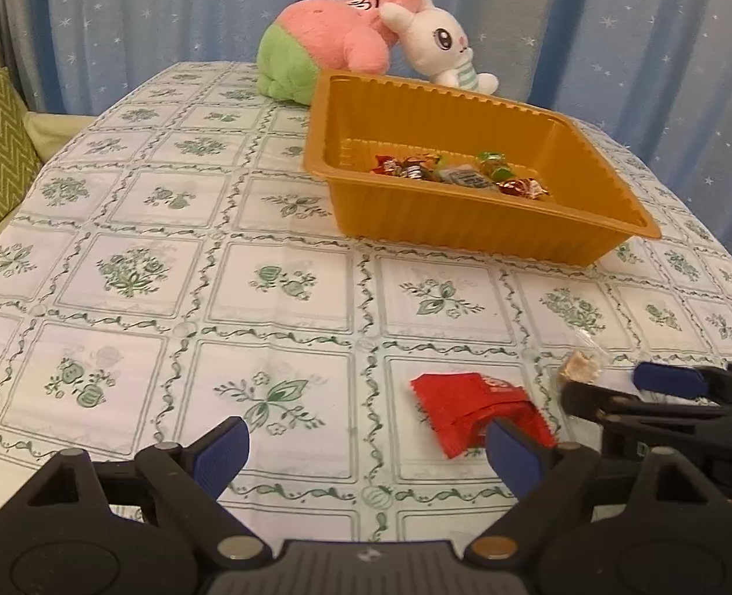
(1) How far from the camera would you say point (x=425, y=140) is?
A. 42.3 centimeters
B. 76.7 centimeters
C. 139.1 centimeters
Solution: A
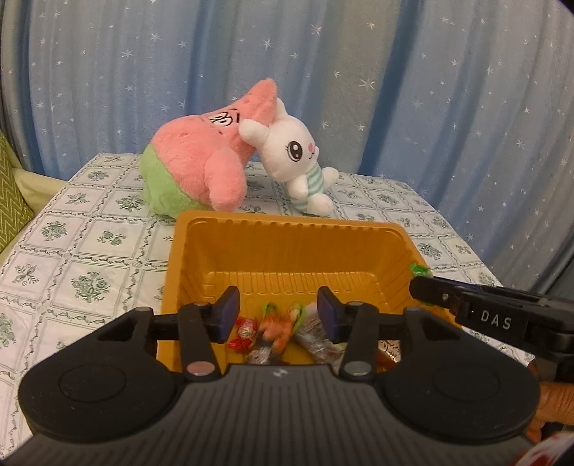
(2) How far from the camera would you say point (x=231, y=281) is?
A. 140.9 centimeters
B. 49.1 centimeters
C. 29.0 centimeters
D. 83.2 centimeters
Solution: C
